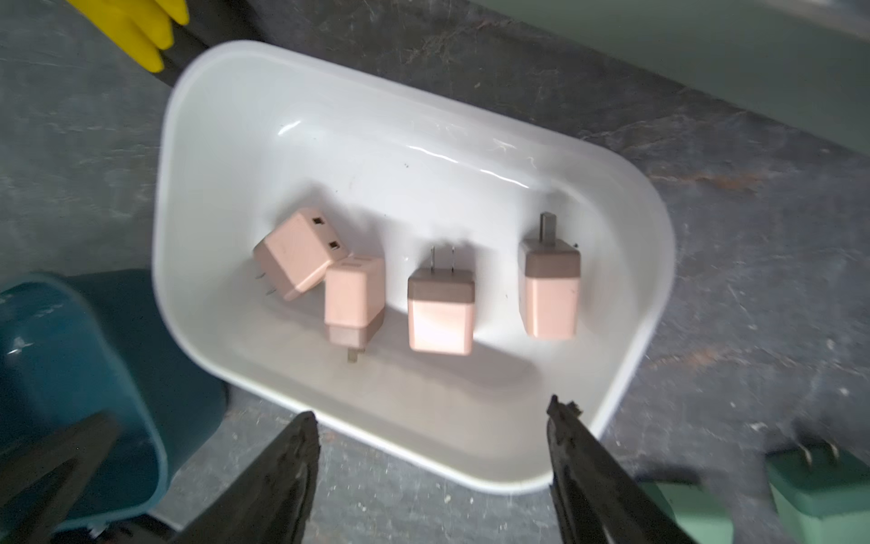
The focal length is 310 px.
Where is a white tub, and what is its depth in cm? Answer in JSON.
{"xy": [288, 131], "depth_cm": 20.9}
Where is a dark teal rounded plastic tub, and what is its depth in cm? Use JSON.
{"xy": [92, 356], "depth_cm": 28.1}
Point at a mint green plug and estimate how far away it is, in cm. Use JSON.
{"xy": [684, 501], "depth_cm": 19.2}
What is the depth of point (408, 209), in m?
0.20
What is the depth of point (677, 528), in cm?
6.3
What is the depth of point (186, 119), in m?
0.16
